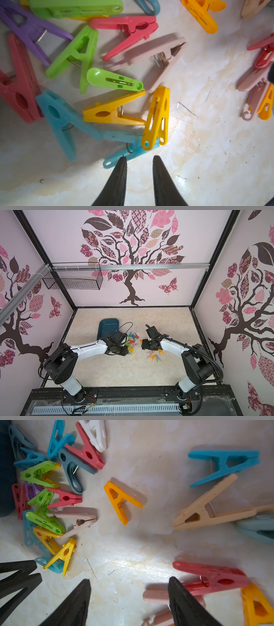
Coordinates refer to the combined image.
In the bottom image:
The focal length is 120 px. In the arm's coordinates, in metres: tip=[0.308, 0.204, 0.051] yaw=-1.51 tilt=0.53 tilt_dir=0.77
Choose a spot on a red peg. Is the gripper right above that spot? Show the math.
Red peg: pixel (214, 576)
Where the gripper would land: (144, 564)
Offset right in the picture ~ 0.066 m
Offset up in the picture ~ 0.005 m (measured parallel to the ground, though from here the point appears below the landing spot)
Picture right, in the arm's axes = (cos(yaw), sin(yaw)) = (cos(-1.51), sin(-1.51)) = (0.061, -0.998)
Picture up, in the arm's axes = (-sin(yaw), cos(yaw)) = (0.998, 0.061)
Move = offset right * picture right + offset up * picture up = 0.066 * (0.061, -0.998) + 0.005 * (0.998, 0.061) = (0.009, -0.066) m
Goal = tip + move = (0.308, 0.204) + (0.009, -0.066) = (0.317, 0.138) m
Length of the move = sqrt(0.009**2 + (-0.066)**2) = 0.067 m
Lined up (within 0.02 m)? 0.067 >= 0.02, so no
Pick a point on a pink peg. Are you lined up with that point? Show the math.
Pink peg: pixel (155, 595)
Where the gripper would land: (144, 564)
Offset right in the picture ~ 0.015 m
Offset up in the picture ~ -0.029 m
Picture right, in the arm's axes = (cos(yaw), sin(yaw)) = (cos(-1.51), sin(-1.51)) = (0.061, -0.998)
Picture up, in the arm's axes = (-sin(yaw), cos(yaw)) = (0.998, 0.061)
Move = offset right * picture right + offset up * picture up = 0.015 * (0.061, -0.998) + (-0.029) * (0.998, 0.061) = (-0.028, -0.017) m
Goal = tip + move = (0.308, 0.204) + (-0.028, -0.017) = (0.280, 0.187) m
Length of the move = sqrt((-0.028)**2 + (-0.017)**2) = 0.033 m
Lined up (within 0.02 m)? 0.033 >= 0.02, so no
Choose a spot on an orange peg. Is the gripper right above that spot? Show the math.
Orange peg: pixel (122, 500)
Where the gripper would land: (144, 564)
Offset right in the picture ~ -0.025 m
Offset up in the picture ~ 0.070 m
Picture right, in the arm's axes = (cos(yaw), sin(yaw)) = (cos(-1.51), sin(-1.51)) = (0.061, -0.998)
Picture up, in the arm's axes = (-sin(yaw), cos(yaw)) = (0.998, 0.061)
Move = offset right * picture right + offset up * picture up = -0.025 * (0.061, -0.998) + 0.070 * (0.998, 0.061) = (0.068, 0.029) m
Goal = tip + move = (0.308, 0.204) + (0.068, 0.029) = (0.376, 0.233) m
Length of the move = sqrt(0.068**2 + 0.029**2) = 0.074 m
Lined up (within 0.02 m)? 0.074 >= 0.02, so no
